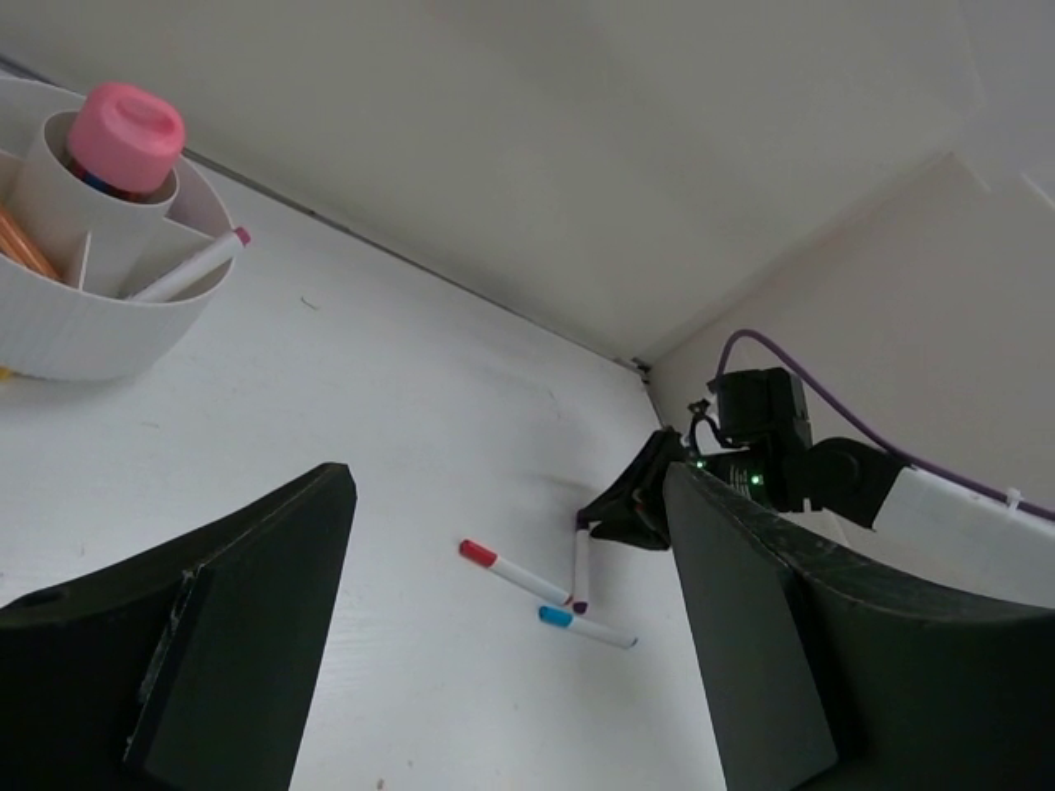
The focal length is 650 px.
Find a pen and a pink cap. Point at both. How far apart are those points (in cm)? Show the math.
Pen: at (233, 243), depth ≈ 37.2 cm
Pink cap: at (126, 139), depth ≈ 29.5 cm
Offset across the image ≈ 3.2 cm
Depth offset = 37.2 − 29.5 = 7.7 cm
Distance = √(offset across the image² + depth offset²) = √(3.2² + 7.7²) = 8.3 cm
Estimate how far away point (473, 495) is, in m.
0.57
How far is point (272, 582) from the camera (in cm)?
10.4
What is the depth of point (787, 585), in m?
0.08
